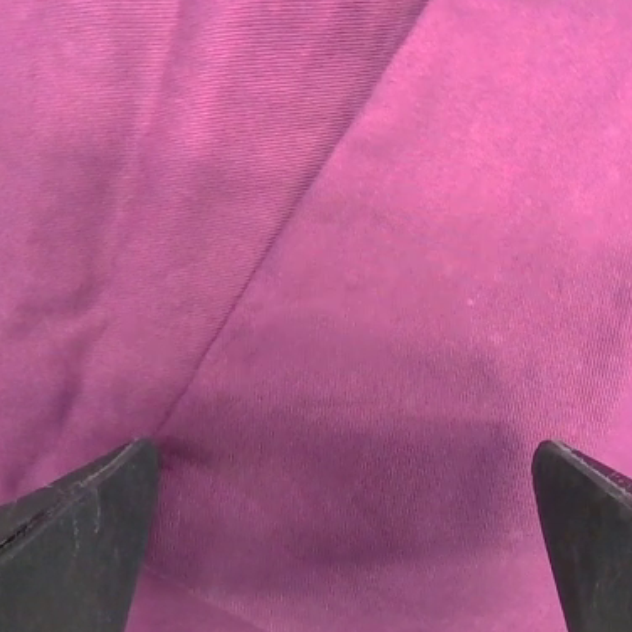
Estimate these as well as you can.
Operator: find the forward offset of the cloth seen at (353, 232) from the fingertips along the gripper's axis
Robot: Roughly 38 millimeters
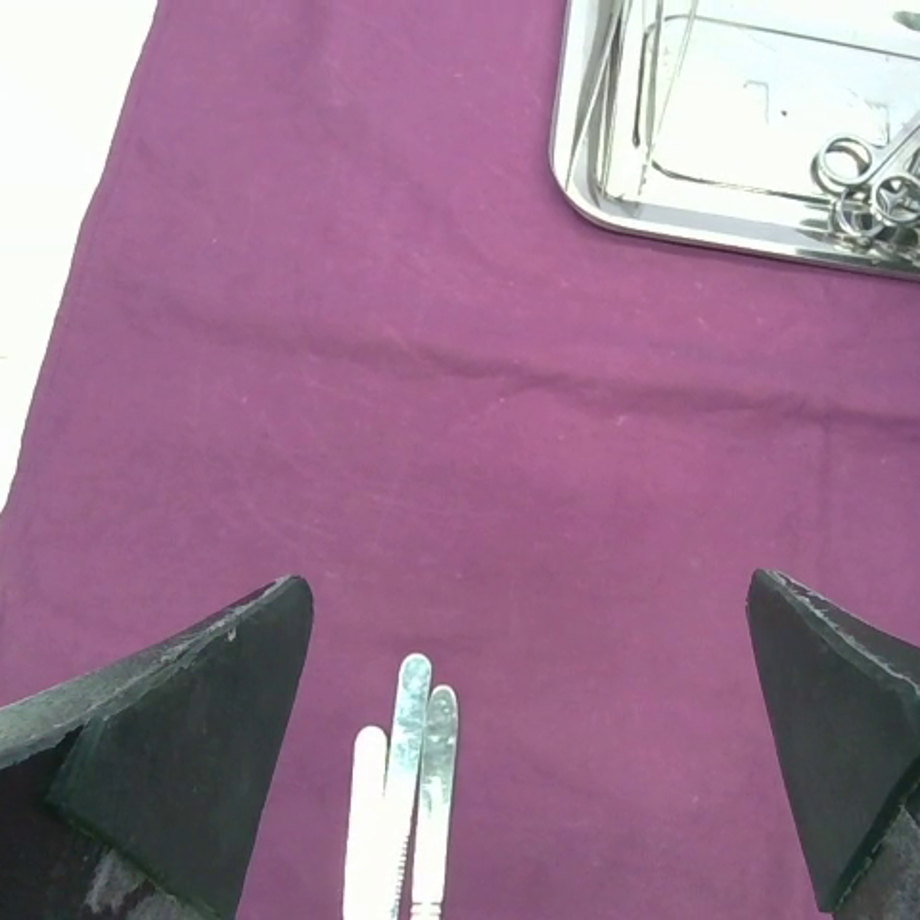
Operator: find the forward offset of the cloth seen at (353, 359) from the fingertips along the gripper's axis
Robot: Roughly 146 millimeters
